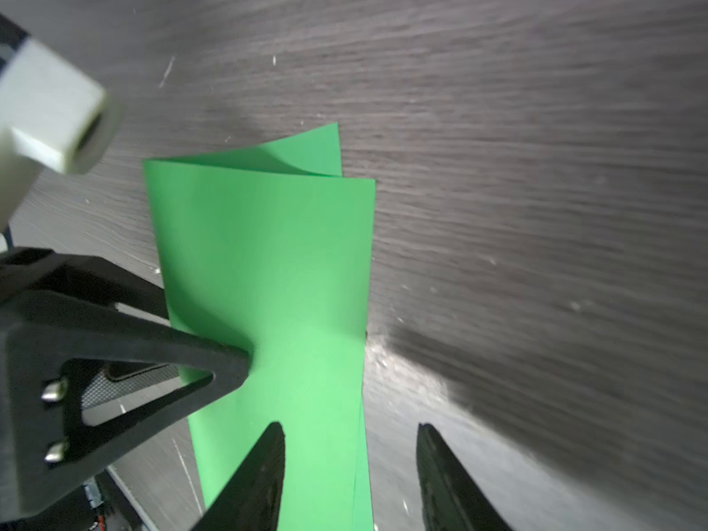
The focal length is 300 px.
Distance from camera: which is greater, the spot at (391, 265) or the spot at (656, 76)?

The spot at (391, 265)

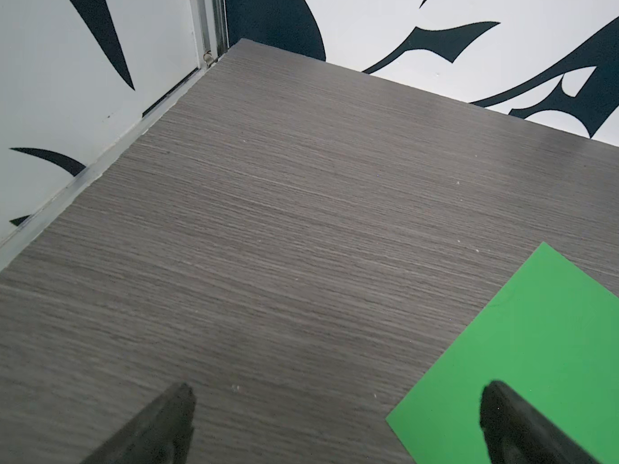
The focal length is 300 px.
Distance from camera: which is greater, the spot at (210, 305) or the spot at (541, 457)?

The spot at (210, 305)

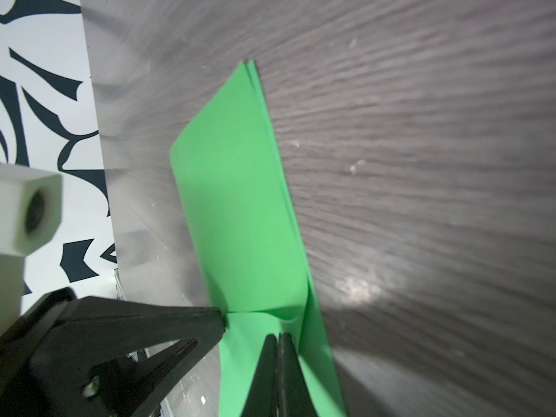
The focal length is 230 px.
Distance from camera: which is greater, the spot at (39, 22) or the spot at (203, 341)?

The spot at (39, 22)

